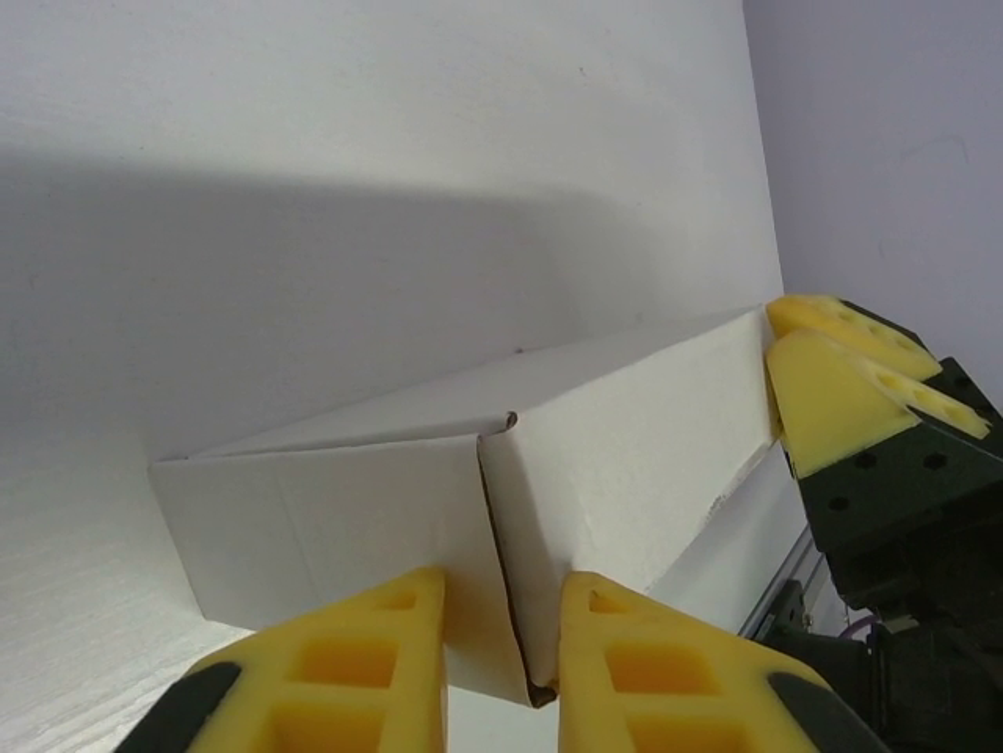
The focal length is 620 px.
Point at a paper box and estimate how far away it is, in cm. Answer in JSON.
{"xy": [513, 471], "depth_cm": 8.0}
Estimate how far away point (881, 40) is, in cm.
59.0
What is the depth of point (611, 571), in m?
0.096
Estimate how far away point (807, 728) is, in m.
0.054
